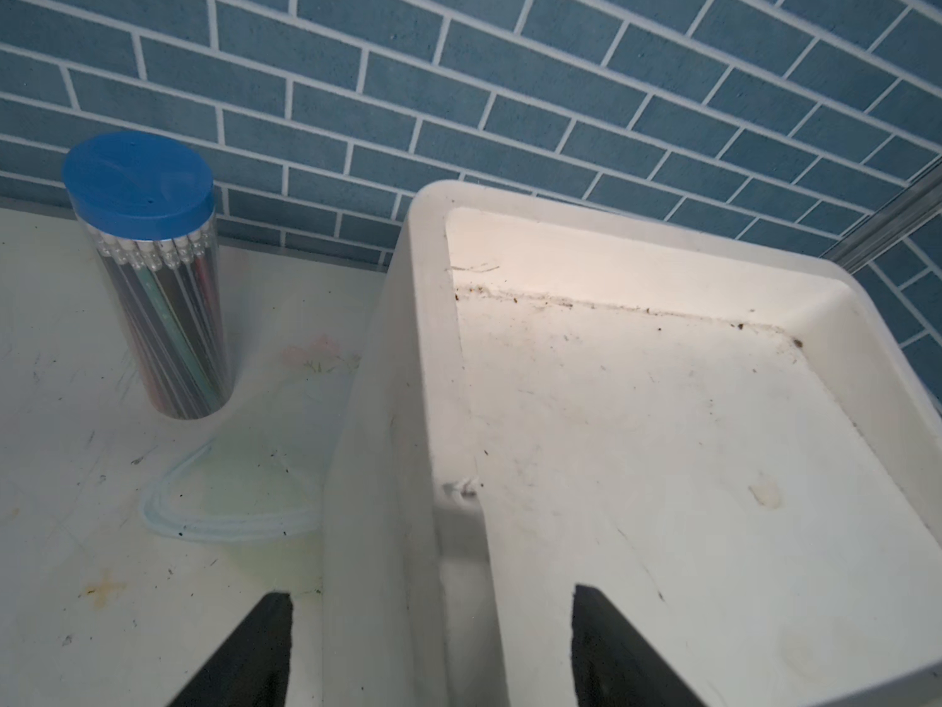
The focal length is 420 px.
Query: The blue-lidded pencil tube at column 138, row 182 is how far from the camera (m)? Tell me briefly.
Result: The camera is separated from the blue-lidded pencil tube at column 138, row 182 by 0.220 m.
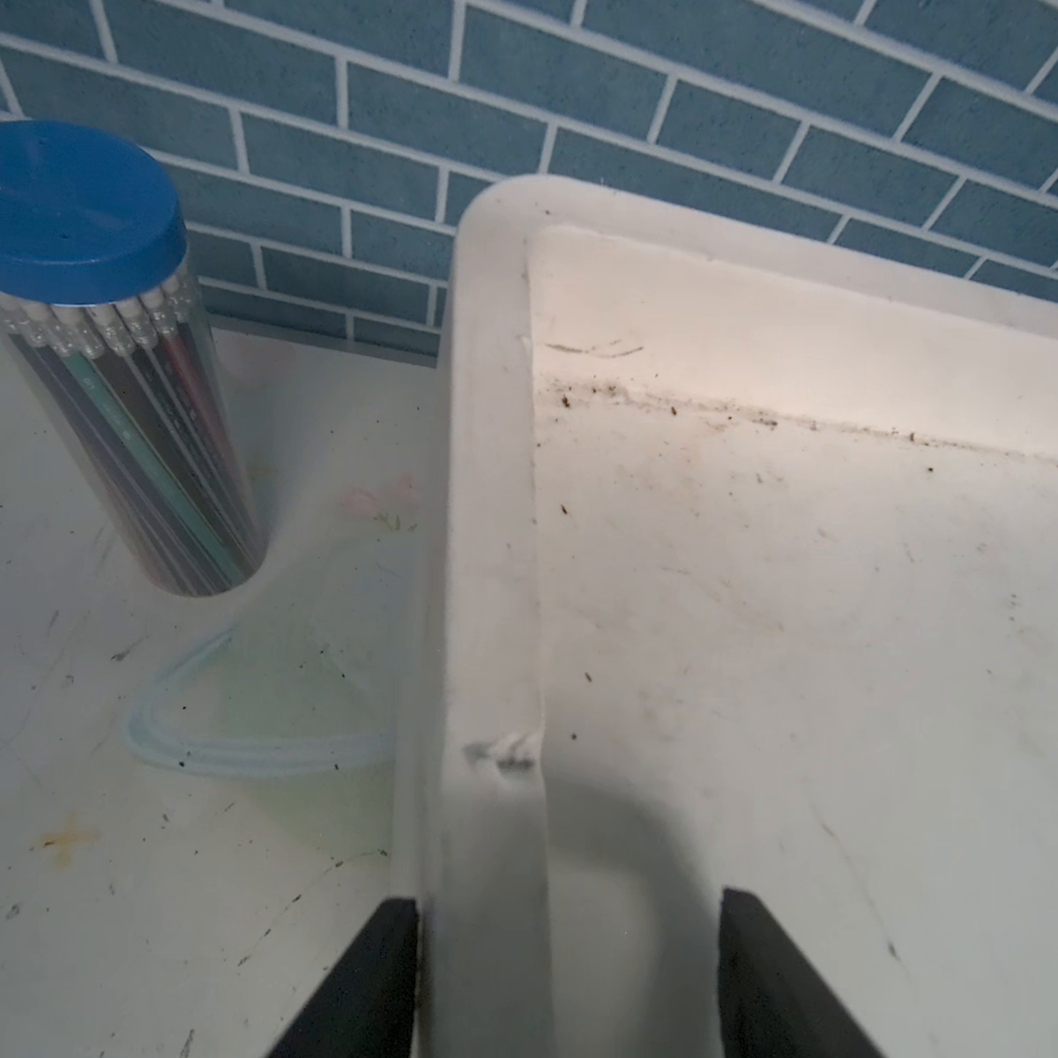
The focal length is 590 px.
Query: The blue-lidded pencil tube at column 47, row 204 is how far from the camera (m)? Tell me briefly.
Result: The camera is separated from the blue-lidded pencil tube at column 47, row 204 by 0.185 m.
